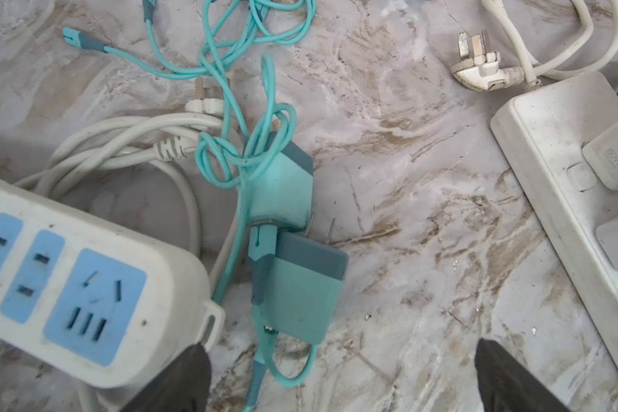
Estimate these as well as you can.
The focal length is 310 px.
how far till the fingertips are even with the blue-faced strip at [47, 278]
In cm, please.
Something like 3.5 cm.
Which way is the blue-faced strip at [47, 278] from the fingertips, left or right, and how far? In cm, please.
Roughly 12.1 cm left for the blue-faced strip at [47, 278].
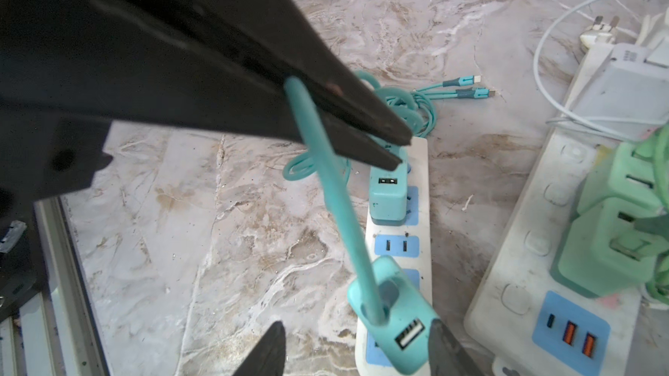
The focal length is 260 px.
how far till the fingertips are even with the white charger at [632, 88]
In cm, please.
Something like 12.6 cm.
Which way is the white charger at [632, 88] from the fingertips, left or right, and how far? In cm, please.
Roughly 19.1 cm right for the white charger at [632, 88].
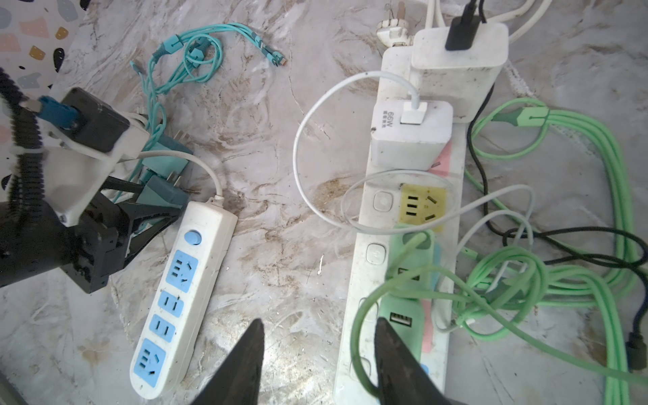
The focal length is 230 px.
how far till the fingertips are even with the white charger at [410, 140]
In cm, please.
Something like 8.6 cm.
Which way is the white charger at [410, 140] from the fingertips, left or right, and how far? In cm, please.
Roughly 5.8 cm right for the white charger at [410, 140].
